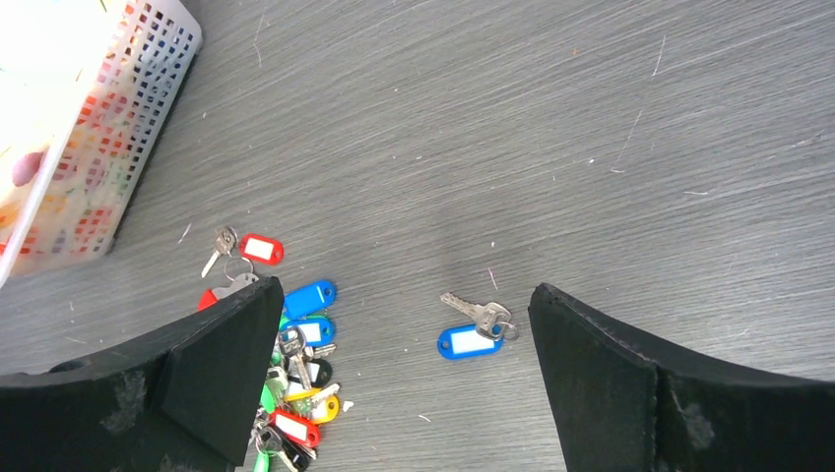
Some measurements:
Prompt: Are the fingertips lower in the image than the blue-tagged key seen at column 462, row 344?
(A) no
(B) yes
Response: A

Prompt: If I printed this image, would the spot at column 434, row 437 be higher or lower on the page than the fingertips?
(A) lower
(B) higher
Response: A

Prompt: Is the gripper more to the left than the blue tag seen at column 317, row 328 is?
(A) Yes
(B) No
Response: B

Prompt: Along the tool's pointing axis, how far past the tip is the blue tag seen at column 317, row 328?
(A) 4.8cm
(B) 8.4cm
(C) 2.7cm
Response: B

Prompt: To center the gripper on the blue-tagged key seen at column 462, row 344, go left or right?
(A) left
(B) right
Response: B

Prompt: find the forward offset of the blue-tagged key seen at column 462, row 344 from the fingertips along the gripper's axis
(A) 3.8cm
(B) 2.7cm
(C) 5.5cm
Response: C

